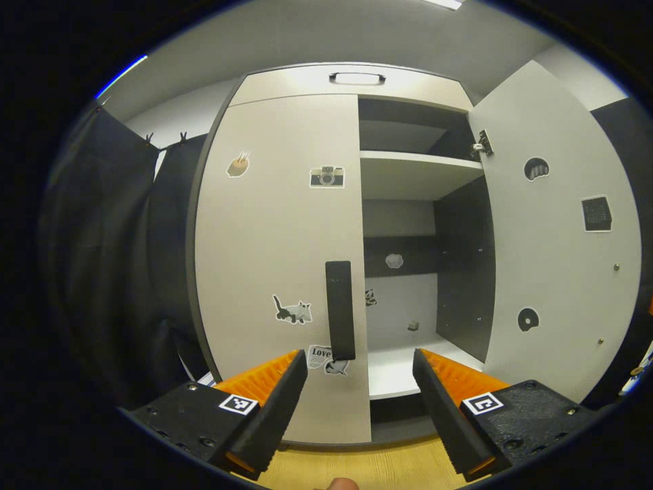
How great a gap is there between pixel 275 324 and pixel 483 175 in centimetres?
48.1

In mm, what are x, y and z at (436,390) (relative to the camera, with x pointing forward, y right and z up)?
(77, 52, -85)

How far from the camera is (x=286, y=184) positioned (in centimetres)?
30.6

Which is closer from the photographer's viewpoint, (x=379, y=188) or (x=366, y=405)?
(x=366, y=405)

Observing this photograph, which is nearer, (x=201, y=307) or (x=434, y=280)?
(x=201, y=307)

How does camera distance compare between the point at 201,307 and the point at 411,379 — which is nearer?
the point at 201,307

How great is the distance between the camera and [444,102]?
12.23 inches

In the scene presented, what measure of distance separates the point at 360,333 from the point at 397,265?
1.224 ft

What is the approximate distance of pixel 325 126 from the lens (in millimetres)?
314

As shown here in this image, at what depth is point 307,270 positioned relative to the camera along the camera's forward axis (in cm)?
29.5

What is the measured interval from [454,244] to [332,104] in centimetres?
46.3

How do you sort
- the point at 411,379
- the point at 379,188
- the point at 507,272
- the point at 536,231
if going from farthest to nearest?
the point at 379,188 → the point at 411,379 → the point at 507,272 → the point at 536,231

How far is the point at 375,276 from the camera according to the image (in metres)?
0.62

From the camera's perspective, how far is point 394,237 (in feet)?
2.00

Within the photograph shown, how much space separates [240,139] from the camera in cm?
31.9

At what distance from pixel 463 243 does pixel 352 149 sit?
354mm

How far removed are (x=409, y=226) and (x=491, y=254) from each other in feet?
0.98

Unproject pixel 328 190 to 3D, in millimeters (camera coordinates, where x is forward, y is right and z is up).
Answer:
(302, 2, 89)

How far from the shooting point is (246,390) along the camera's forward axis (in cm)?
8.4

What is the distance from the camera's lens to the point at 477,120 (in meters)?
0.29

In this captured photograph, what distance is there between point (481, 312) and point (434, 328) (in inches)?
11.58

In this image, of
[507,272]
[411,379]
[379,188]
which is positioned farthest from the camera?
[379,188]

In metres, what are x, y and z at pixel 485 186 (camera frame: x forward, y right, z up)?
(0.327, 0.303, 0.133)
